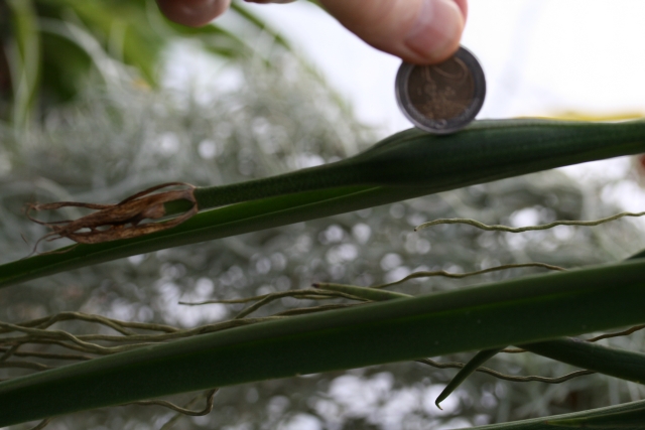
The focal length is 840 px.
Distance of the thin curling stem at column 468, row 273 from the lens? Report lengths in inches. Reply in plain English. Answer: 9.8 inches.
What's the depth to the coin held between fingers at column 441, row 93? Report lengths in inches. Reply in plain English. Answer: Depth: 9.4 inches.
Please tell me whether the surface at column 643, row 315 or the surface at column 440, row 49 is farther from the camera. Reply in plain English. Answer: The surface at column 440, row 49 sits farther back.
Is the gap between the camera and the surface at column 238, row 220 smaller than 20 inches? Yes or no? Answer: Yes.
Q: distance between the thin curling stem at column 468, row 273 and the coin held between fingers at column 441, row 93? Report lengths in inches. Reply in plain English. Answer: It comes to 2.1 inches.
Depth reading at the surface at column 186, row 231? Report lengths in inches. Reply in plain English. Answer: Somewhere near 9.6 inches.
If I drew a straight line from the surface at column 440, row 49 to the surface at column 238, row 220, how long would it be? Report lengths in inches. Reply in plain English. Answer: Estimated: 3.1 inches.
